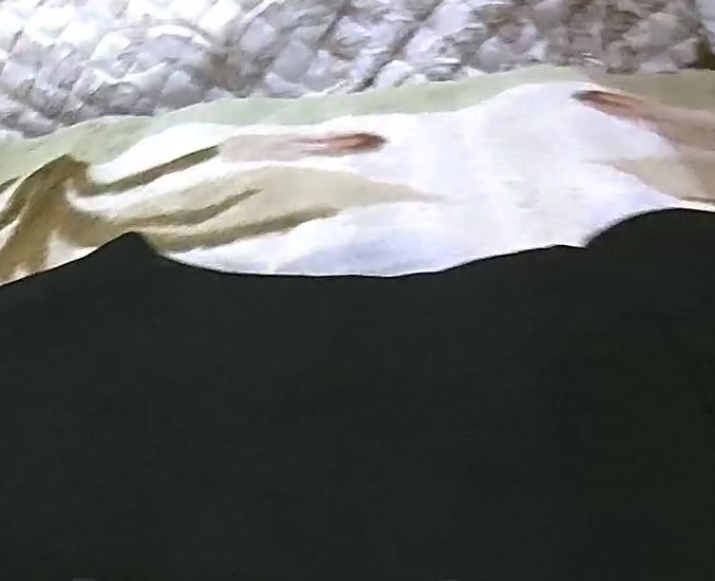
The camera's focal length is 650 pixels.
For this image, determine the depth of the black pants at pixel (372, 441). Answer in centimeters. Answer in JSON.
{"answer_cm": 17.7}

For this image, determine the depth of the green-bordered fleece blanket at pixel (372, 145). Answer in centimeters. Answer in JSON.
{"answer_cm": 38.1}

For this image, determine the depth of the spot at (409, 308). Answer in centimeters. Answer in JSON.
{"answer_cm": 22.3}

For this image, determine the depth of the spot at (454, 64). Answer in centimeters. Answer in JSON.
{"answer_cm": 48.7}

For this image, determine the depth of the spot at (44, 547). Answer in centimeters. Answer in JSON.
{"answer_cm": 15.9}

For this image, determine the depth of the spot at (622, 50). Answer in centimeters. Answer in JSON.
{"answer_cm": 48.9}

